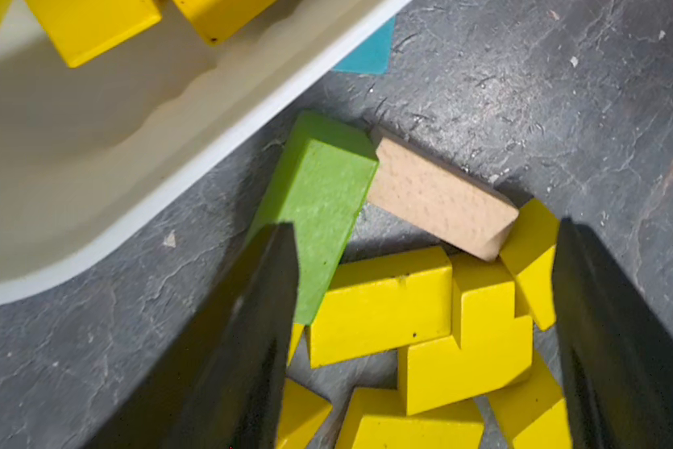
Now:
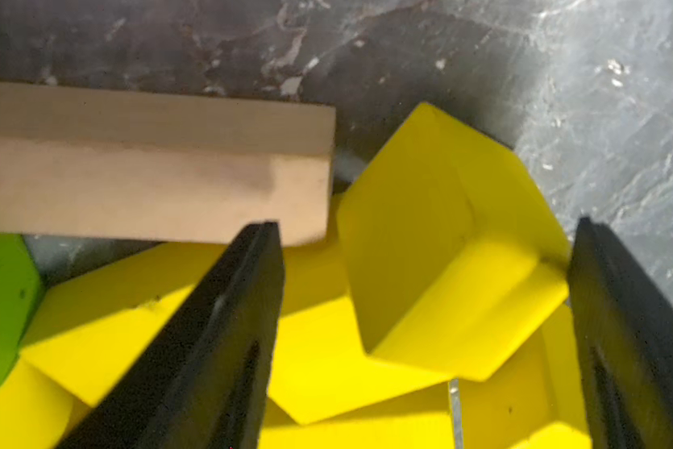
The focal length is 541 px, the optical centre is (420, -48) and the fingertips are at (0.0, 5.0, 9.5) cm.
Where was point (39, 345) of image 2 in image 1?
[333, 292]
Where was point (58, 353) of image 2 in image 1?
[334, 301]
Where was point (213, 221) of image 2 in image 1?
[465, 229]
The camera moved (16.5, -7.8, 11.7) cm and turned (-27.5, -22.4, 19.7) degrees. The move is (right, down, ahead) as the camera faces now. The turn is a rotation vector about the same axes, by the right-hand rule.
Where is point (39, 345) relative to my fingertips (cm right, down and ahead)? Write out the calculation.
Match in image 1: (333, 292)
Lens distortion: small
Without the rotation = (333, 292) rotated by (27.5, 22.4, -19.7) degrees = (610, -22)
Disparity in x = 610 - 39 = 571 px
Pixels from centre = 610 - 420 = 190 px
Depth = (focal length · move right - pixels from centre · move ahead) / disparity = (541 · 16.5 - 190 · 11.7) / 571 = (8926.5 - 2223) / 571 = 6703.5 / 571 = 11.7 cm
Right of the camera ≈ -8.2 cm
Down from the camera ≈ 8.0 cm
Offset = (right, down, depth) - fingertips = (-8.2, 8.0, 11.7) - (0.0, 5.0, 9.5) = (-8.2, 3.0, 2.2) cm
Between the fingers? no
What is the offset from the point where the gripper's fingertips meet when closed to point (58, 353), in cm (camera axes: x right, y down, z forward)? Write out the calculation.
Match in image 1: (334, 301)
Lens distortion: small
Without the rotation = (334, 301) rotated by (27.5, 22.4, -19.7) degrees = (613, -15)
Disparity in x = 613 - 58 = 555 px
Pixels from centre = 613 - 420 = 193 px
Depth = (focal length · move right - pixels from centre · move ahead) / disparity = (541 · 16.5 - 193 · 11.7) / 555 = (8926.5 - 2258.1) / 555 = 6668.4 / 555 = 12.0 cm
Right of the camera ≈ -8.1 cm
Down from the camera ≈ 8.4 cm
Offset = (right, down, depth) - fingertips = (-8.1, 8.4, 12.0) - (0.0, 5.0, 9.5) = (-8.1, 3.4, 2.5) cm
Between the fingers? no
